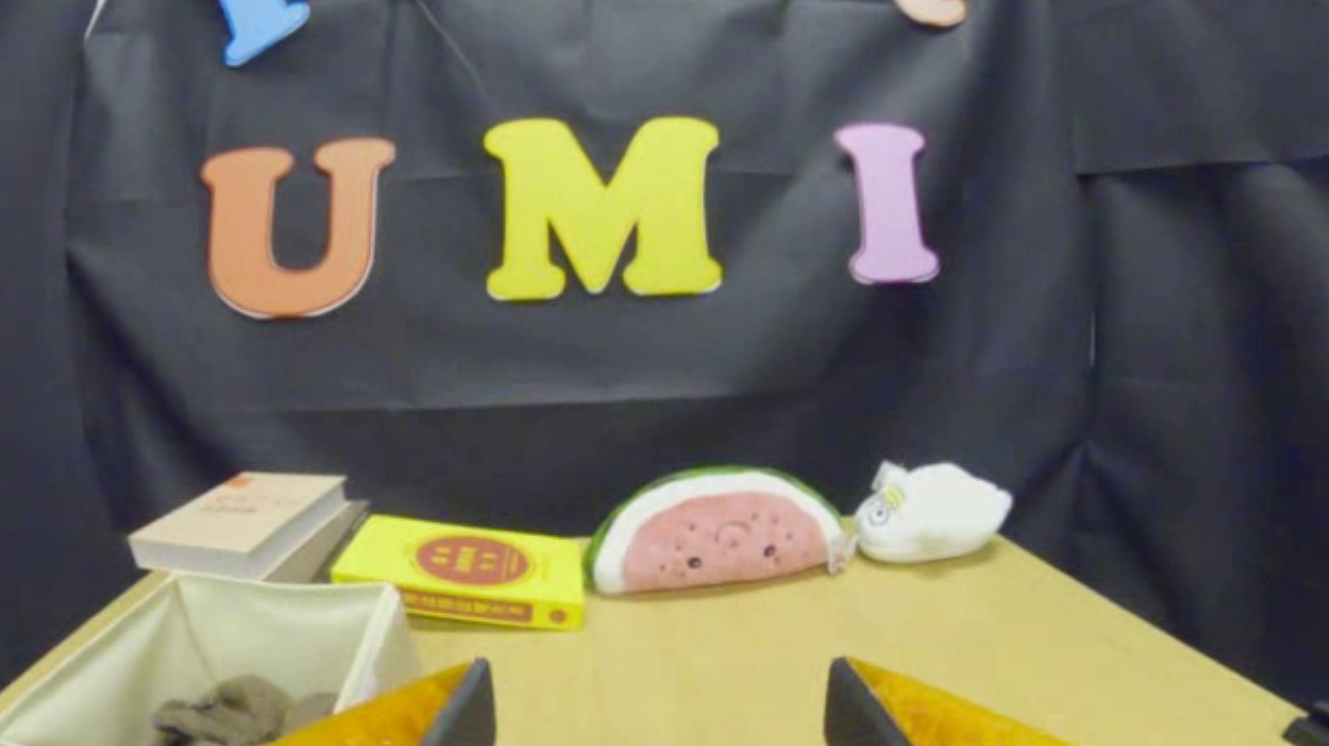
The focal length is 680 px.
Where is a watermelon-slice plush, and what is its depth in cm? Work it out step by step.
Pixel: (717, 532)
Endpoints: (597, 541), (838, 516)
Span in pixels = sqrt((838 - 597)**2 + (541 - 516)**2) = 242 px
Actual span ~ 28.4 cm
Depth = focal length * actual span / span in pixels = 680 * 28.4 / 242 = 79.8 cm
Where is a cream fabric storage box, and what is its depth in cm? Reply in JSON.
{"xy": [196, 666], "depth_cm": 37.4}
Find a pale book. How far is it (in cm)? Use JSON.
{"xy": [243, 523], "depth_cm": 62.0}
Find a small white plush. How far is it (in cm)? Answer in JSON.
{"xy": [929, 513], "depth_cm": 76.1}
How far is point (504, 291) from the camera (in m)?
1.011
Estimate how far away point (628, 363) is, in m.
1.041
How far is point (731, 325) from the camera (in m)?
1.055
